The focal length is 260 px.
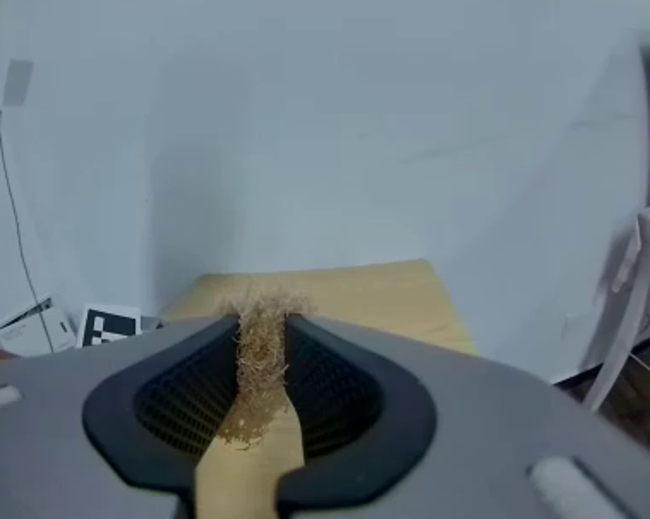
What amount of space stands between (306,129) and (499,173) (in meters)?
0.449

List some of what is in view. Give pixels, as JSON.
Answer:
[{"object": "scrubber", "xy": [261, 375]}]

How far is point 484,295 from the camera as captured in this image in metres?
0.682

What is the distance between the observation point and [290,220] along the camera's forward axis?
2.037 feet

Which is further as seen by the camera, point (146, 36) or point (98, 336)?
point (146, 36)

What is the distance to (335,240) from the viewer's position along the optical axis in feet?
2.094

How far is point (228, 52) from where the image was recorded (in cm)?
43.0

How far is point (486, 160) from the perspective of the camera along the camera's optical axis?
524mm

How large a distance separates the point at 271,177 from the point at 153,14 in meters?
0.549

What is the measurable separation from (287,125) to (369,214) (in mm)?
276

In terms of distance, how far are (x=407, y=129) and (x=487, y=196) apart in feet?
0.798

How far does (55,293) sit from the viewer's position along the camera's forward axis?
0.865m

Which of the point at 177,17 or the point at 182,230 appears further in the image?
the point at 182,230

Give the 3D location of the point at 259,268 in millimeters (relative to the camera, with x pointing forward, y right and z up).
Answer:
(693, -172, -27)

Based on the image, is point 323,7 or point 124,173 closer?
point 323,7

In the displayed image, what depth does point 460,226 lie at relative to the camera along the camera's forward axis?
599mm

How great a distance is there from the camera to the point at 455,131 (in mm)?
500

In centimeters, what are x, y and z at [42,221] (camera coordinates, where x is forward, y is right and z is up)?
(69.3, -117.3, 7.8)
